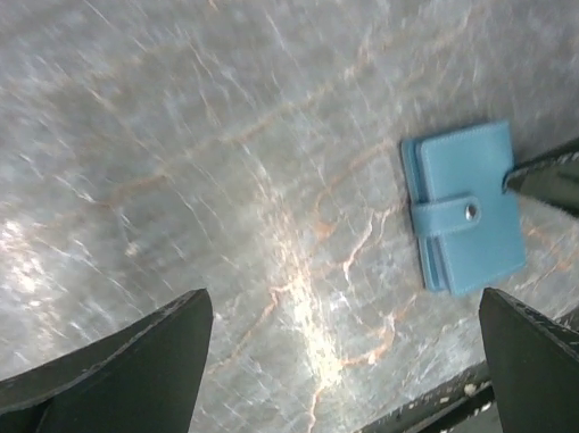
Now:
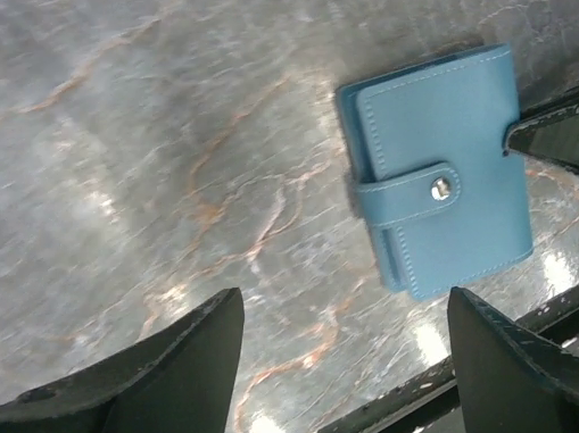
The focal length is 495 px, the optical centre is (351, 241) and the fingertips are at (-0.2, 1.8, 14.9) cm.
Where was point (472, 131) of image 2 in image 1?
[486, 174]
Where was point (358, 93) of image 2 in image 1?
[421, 144]
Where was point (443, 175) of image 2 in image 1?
[470, 202]
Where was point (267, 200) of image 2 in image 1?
[362, 226]
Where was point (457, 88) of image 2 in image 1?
[477, 145]
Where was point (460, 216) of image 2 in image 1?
[481, 234]
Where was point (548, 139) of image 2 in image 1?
[533, 182]
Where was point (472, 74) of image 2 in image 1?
[485, 137]
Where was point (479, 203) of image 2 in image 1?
[492, 226]
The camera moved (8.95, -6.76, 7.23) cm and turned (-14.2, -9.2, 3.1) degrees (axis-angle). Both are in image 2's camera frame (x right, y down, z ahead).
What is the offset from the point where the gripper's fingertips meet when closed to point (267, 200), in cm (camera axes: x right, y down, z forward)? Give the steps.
Same point in image 1: (362, 226)
Lens distortion: small
With the camera's turn undone = (362, 226) rotated by (14.2, 9.2, -3.1) degrees = (441, 95)
Shift in x = 441 - 267 = 174 px
Pixels from centre = 441 - 351 = 90 px
Depth = (focal length × move right - pixels from centre × move ahead) / shift = (495 × 8.95 - 90 × 7.23) / 174 = (4430.25 - 650.7) / 174 = 3779.55 / 174 = 21.7 cm
Right of the camera = (x - centre x) × depth / focal length = (267 - 351) × 21.7 / 495 = -3.7 cm
Down from the camera = (y - centre y) × depth / focal length = (200 - 241) × 21.7 / 495 = -1.8 cm
From the fingertips = (right, down, depth) - fingertips = (-3.7, -1.8, 21.7) - (-0.2, 1.8, 14.9) = (-3.5, -3.6, 6.8) cm
Would the fingertips close on that exact spot? no
